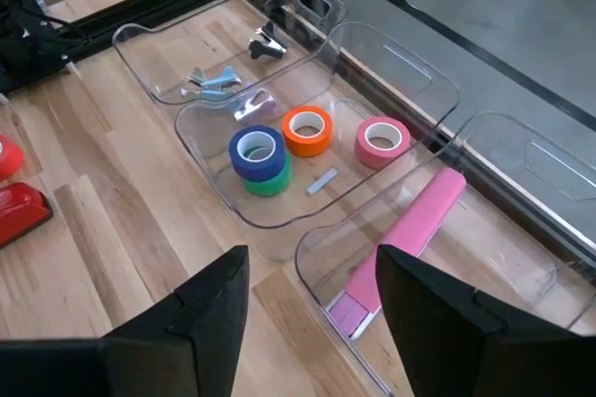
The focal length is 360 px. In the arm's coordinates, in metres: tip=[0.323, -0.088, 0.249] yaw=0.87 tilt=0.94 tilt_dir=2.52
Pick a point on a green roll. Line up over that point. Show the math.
Green roll: pixel (266, 189)
Going straight down, the gripper lands at: (322, 373)
Error right in the picture ≈ -0.052 m
Error up in the picture ≈ 0.188 m
Picture right, in the arm's axes = (cos(yaw), sin(yaw)) = (cos(0.87), sin(0.87)) = (0.645, 0.764)
Picture up, in the arm's axes = (-sin(yaw), cos(yaw)) = (-0.764, 0.645)
Move = error right × picture right + error up × picture up = -0.052 × (0.645, 0.764) + 0.188 × (-0.764, 0.645) = (-0.177, 0.082) m
Target = tip + move = (0.323, -0.088) + (-0.177, 0.082) = (0.146, -0.006) m
Length of the move = √((-0.177)² + 0.082²) = 0.195 m
Lined up already (within 0.02 m)? 0.195 ≥ 0.02, so no
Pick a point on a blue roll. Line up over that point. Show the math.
Blue roll: pixel (258, 148)
Going straight down, the gripper lands at: (322, 373)
Error right in the picture ≈ -0.059 m
Error up in the picture ≈ 0.229 m
Picture right, in the arm's axes = (cos(yaw), sin(yaw)) = (cos(0.87), sin(0.87)) = (0.645, 0.764)
Picture up, in the arm's axes = (-sin(yaw), cos(yaw)) = (-0.764, 0.645)
Move = error right × picture right + error up × picture up = -0.059 × (0.645, 0.764) + 0.229 × (-0.764, 0.645) = (-0.213, 0.103) m
Target = tip + move = (0.323, -0.088) + (-0.213, 0.103) = (0.110, 0.015) m
Length of the move = √((-0.213)² + 0.103²) = 0.237 m
Lined up already (within 0.02 m)? 0.237 ≥ 0.02, so no
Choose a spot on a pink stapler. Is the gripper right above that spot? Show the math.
Pink stapler: pixel (355, 307)
Going straight down, the gripper lands at: (322, 373)
Error right in the picture ≈ 0.030 m
Error up in the picture ≈ 0.044 m
Picture right, in the arm's axes = (cos(yaw), sin(yaw)) = (cos(0.87), sin(0.87)) = (0.645, 0.764)
Picture up, in the arm's axes = (-sin(yaw), cos(yaw)) = (-0.764, 0.645)
Move = error right × picture right + error up × picture up = 0.030 × (0.645, 0.764) + 0.044 × (-0.764, 0.645) = (-0.014, 0.051) m
Target = tip + move = (0.323, -0.088) + (-0.014, 0.051) = (0.309, -0.037) m
Length of the move = √((-0.014)² + 0.051²) = 0.053 m
Lined up (within 0.02 m)? 0.053 ≥ 0.02, so no
